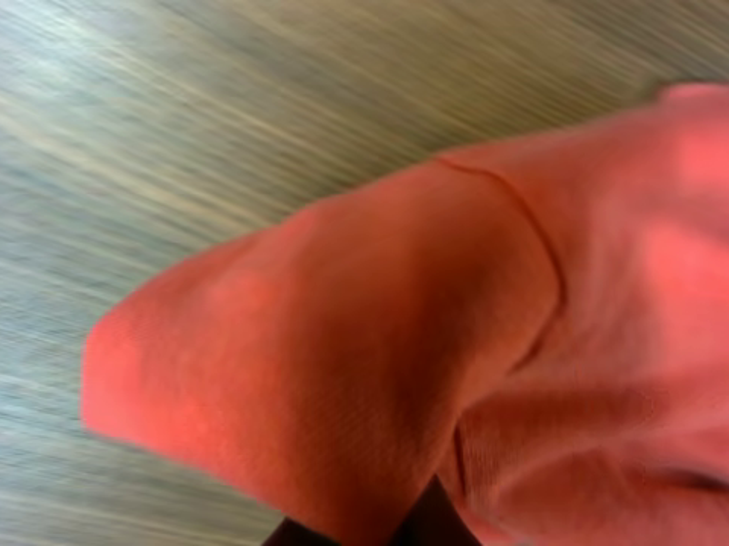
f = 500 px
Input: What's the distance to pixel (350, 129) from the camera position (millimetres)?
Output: It's 138 millimetres away.
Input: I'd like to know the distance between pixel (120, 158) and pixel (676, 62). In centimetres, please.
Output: About 16.4 centimetres.
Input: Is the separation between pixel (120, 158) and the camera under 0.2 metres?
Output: yes
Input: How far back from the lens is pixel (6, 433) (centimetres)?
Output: 14.1 centimetres from the camera.
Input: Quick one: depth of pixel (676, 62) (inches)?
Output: I'd estimate 5.8 inches.
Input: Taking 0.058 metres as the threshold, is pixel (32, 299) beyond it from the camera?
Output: yes
